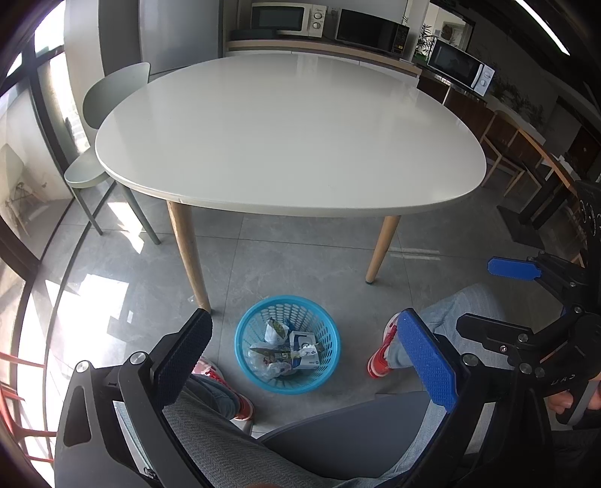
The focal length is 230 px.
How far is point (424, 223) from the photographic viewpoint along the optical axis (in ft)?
3.660

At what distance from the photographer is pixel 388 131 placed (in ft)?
0.807

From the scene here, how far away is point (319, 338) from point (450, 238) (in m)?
0.920

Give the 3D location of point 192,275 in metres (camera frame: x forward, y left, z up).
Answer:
(0.538, 0.280, -0.070)

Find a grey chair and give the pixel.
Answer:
(349, 431)

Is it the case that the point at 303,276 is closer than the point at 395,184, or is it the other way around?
the point at 395,184

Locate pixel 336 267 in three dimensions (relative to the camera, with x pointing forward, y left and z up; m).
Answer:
(0.927, -0.133, -0.077)

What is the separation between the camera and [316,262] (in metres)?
0.931

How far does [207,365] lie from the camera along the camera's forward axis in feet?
2.002

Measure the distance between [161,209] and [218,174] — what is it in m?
1.098

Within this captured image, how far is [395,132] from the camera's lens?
0.248 m

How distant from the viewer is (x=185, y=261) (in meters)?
0.489

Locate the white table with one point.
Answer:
(289, 131)

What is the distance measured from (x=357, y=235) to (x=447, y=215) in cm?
64.4

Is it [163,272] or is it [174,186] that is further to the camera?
[163,272]

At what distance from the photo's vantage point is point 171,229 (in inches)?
37.78

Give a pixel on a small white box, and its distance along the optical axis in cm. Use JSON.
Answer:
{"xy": [303, 344], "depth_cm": 62.1}

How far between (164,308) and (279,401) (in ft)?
1.766

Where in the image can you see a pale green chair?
[98, 103]

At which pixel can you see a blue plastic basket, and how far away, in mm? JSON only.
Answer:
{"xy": [323, 369], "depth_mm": 523}

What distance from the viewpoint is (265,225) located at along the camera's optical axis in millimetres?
1017

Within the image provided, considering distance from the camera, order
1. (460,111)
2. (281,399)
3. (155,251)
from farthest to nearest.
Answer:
1. (460,111)
2. (155,251)
3. (281,399)
